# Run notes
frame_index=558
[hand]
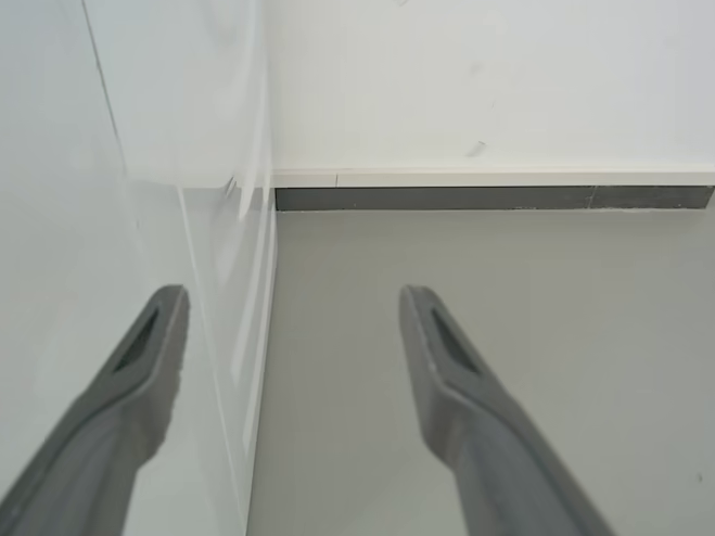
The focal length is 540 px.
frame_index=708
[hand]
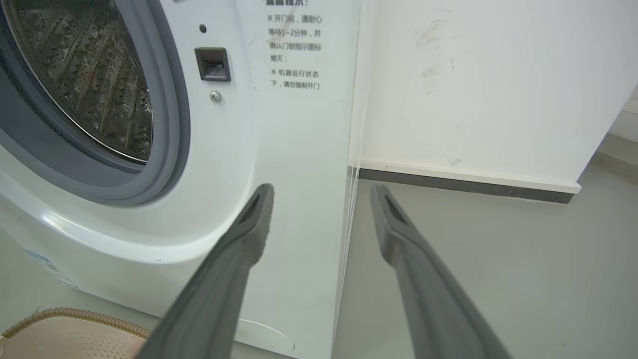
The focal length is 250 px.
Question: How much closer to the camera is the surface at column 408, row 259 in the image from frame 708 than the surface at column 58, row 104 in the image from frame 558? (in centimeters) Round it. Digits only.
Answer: 7

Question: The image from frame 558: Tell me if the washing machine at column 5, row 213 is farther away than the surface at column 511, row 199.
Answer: No.

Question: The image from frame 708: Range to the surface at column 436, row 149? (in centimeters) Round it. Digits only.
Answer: 78

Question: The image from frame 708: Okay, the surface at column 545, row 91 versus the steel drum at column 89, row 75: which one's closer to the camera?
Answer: steel drum at column 89, row 75

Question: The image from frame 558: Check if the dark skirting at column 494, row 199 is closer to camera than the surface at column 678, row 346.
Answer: No.

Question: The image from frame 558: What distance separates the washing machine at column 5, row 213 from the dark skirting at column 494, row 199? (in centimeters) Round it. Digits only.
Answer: 80

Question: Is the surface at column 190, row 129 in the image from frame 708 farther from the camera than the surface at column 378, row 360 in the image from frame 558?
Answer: No.

